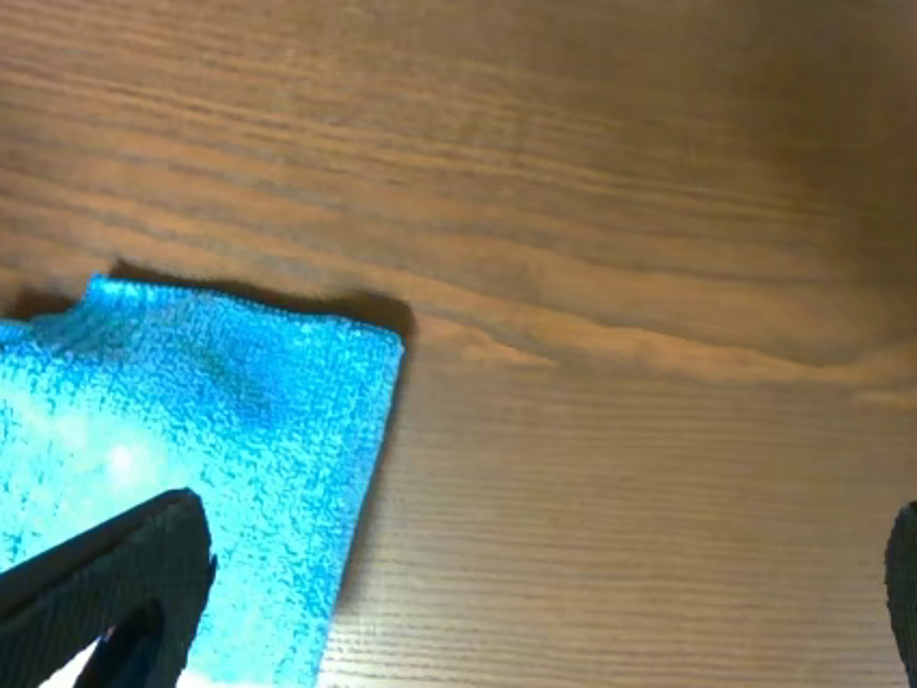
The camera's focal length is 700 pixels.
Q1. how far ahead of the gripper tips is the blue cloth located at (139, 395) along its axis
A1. 13.0 centimeters forward.

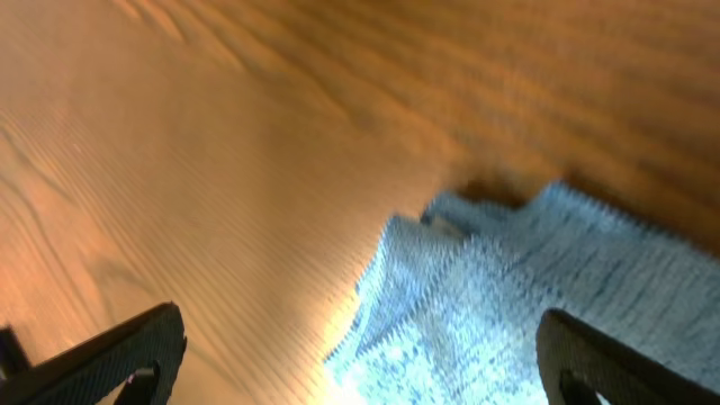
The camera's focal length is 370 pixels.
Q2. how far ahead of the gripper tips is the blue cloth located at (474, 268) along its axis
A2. 3.2 centimeters forward.

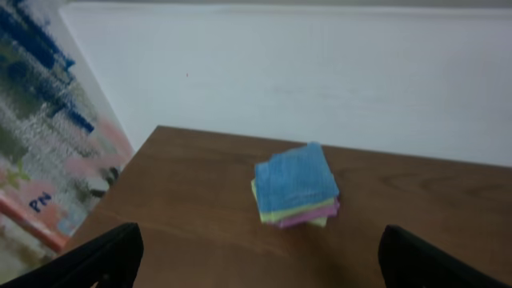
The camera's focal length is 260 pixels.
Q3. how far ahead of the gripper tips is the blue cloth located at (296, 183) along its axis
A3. 37.3 centimeters forward.

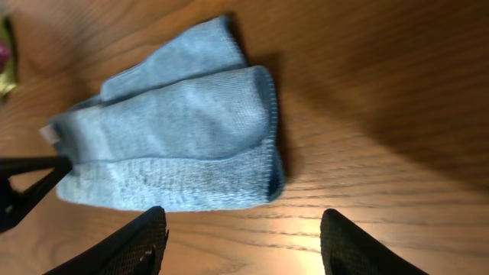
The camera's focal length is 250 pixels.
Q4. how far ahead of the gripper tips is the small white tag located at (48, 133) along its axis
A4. 19.3 centimeters forward.

